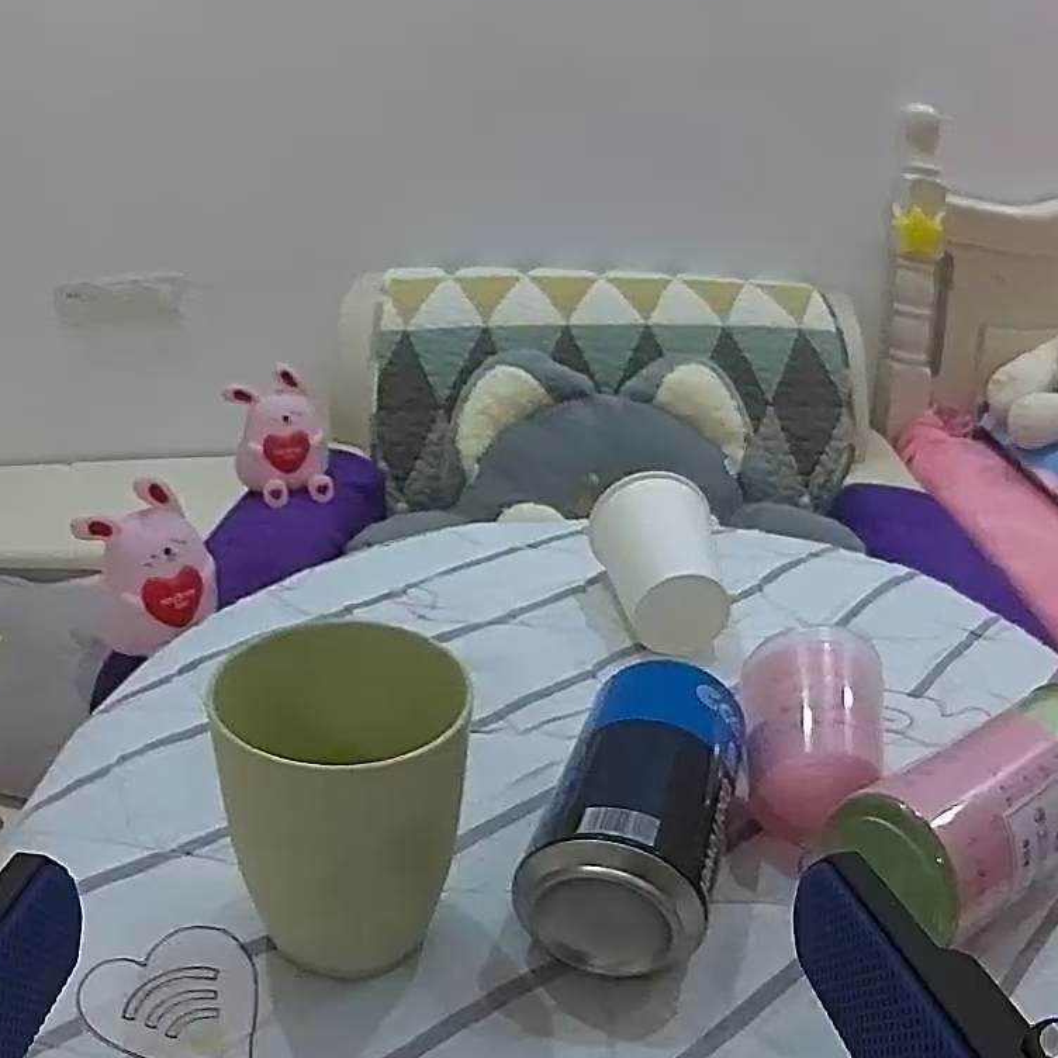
- If you number the objects in this photo along a horizontal line so that the pink-green jar gets a larger number than the white paper cup @ (656, 559), do you start counting from the left or right?
- Left
- After trading the spots of the white paper cup @ (656, 559) and the green cup @ (341, 788), which way would the green cup @ (341, 788) have moved in the picture, left or right?
- Right
- Is the claim 'the pink-green jar is nearer the camera than the white paper cup @ (656, 559)' false?
- No
- If the two were slid sideways, each keeping its distance from the camera, until they overlapped in the picture, which of the green cup @ (341, 788) or the white paper cup @ (656, 559) would be partly hidden?
- The white paper cup
- Rotate this picture by 180°. Which side is the pink-green jar on relative to the pink plastic cup @ (811, 730), left or right?
- Left
